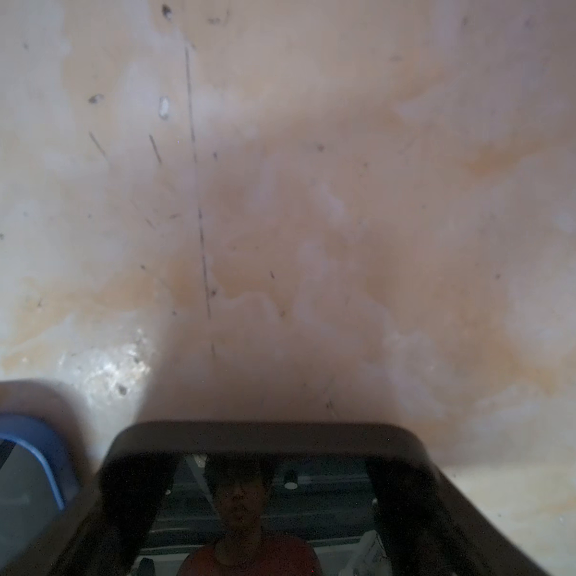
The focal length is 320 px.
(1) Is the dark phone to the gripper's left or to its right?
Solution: right
